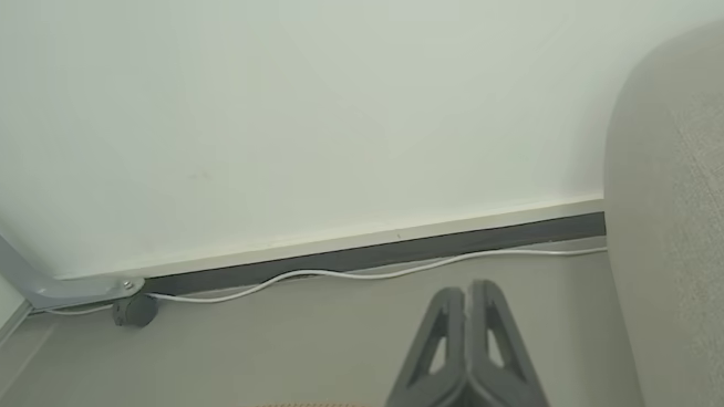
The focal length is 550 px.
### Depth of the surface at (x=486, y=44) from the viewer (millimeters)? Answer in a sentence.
The distance from the camera to the surface at (x=486, y=44) comes out to 663 mm.

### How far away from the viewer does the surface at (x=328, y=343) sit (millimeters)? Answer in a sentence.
Along the camera's viewing axis, the surface at (x=328, y=343) is 796 mm out.

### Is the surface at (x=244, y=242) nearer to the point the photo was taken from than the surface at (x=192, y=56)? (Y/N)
N

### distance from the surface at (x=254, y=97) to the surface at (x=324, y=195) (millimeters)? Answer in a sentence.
The real-world distance between the surface at (x=254, y=97) and the surface at (x=324, y=195) is approximately 173 mm.

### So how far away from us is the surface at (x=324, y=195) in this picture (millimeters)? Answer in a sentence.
The distance between the lens and the surface at (x=324, y=195) is 851 mm.

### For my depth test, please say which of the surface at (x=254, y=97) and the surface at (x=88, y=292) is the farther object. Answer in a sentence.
Between the surface at (x=254, y=97) and the surface at (x=88, y=292), the one lying at greater depth is the surface at (x=88, y=292).

